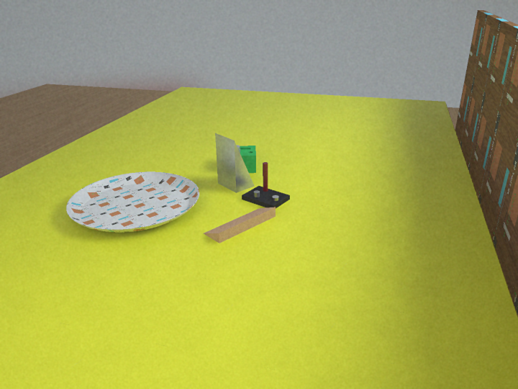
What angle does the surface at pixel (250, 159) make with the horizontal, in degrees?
89 deg.
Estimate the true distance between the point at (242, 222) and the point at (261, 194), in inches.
5.8 in.
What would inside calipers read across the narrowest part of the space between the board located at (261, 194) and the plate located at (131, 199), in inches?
3.7 in.
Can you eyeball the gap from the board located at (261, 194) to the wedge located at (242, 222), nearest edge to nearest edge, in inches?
0.5 in.
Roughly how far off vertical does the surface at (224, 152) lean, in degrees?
0 deg.
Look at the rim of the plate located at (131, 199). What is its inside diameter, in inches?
10.7 in.
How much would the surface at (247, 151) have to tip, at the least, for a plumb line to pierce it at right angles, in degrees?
1 deg.
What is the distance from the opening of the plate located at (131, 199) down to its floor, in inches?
0.8 in.
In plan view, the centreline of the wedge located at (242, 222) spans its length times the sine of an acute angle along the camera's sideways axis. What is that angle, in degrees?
47 deg.
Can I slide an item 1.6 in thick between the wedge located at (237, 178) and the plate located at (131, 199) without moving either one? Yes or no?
Yes.
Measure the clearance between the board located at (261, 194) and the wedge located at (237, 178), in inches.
0.9 in.
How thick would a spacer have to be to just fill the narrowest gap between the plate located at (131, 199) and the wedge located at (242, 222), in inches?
2.4 in.
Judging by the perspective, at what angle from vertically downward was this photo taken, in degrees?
64 deg.
